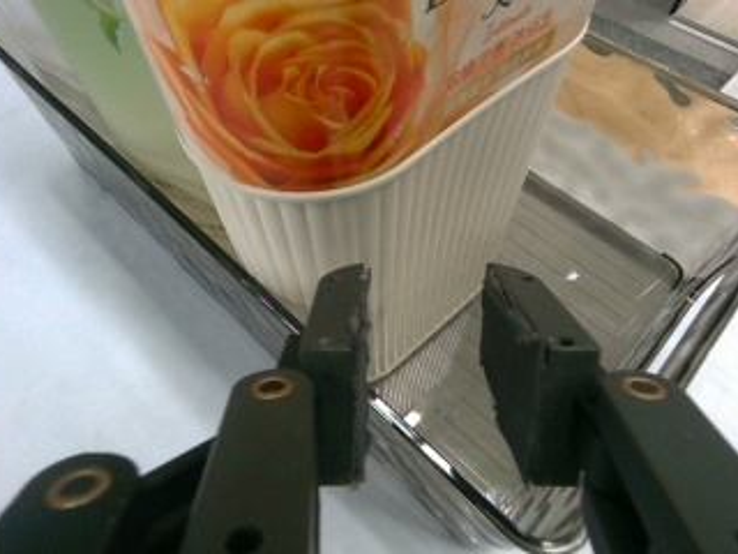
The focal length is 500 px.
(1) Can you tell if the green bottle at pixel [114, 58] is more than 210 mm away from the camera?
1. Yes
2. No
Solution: 2. No
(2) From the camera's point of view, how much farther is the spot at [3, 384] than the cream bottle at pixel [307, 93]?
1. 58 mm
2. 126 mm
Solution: 2. 126 mm
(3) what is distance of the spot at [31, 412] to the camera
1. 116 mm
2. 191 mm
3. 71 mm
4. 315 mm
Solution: 2. 191 mm
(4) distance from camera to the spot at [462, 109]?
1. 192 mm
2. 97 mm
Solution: 2. 97 mm
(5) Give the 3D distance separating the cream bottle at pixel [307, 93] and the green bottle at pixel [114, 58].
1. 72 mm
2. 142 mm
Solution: 1. 72 mm
